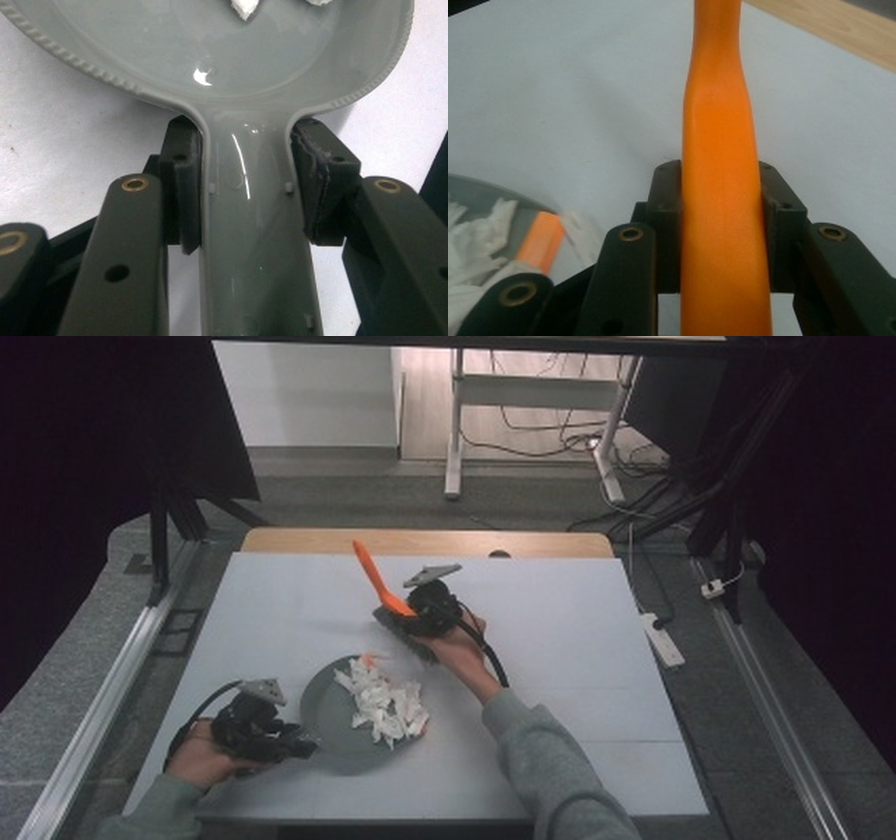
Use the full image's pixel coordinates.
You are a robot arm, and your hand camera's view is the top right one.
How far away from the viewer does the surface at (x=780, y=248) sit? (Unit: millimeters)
76 millimeters.
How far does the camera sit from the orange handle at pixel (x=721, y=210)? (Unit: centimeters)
8.1 centimeters.
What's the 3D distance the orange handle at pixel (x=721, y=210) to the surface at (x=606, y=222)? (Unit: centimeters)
10.5 centimeters.
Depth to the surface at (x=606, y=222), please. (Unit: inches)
6.8 inches.
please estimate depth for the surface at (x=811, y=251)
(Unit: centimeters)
6.7 centimeters.
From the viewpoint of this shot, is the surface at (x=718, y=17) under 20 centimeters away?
Yep.
